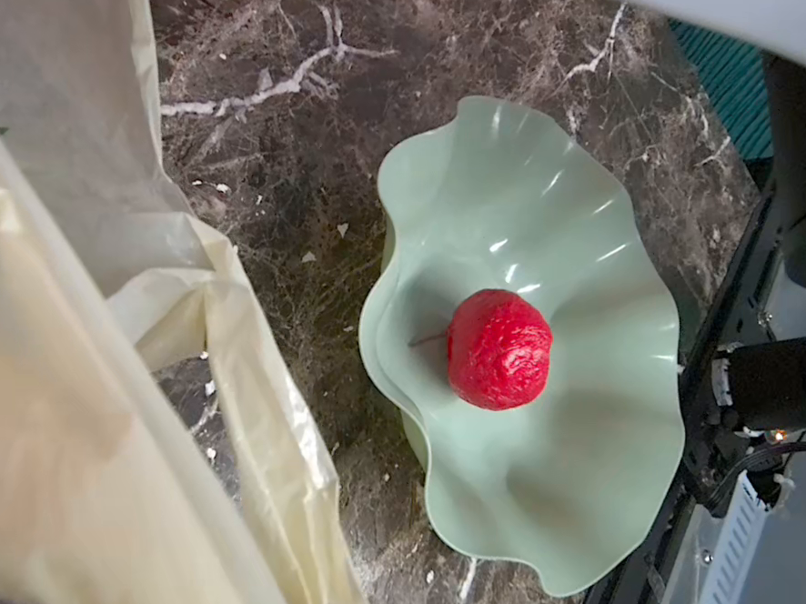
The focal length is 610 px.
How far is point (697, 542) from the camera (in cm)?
43.1
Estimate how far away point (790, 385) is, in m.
0.434
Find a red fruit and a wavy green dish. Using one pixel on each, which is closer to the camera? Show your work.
Red fruit: at (496, 337), depth ≈ 29.4 cm
Wavy green dish: at (508, 212), depth ≈ 36.0 cm
Comparison: 29.4 < 36.0
Closer to the camera: red fruit
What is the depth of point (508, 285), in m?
0.371
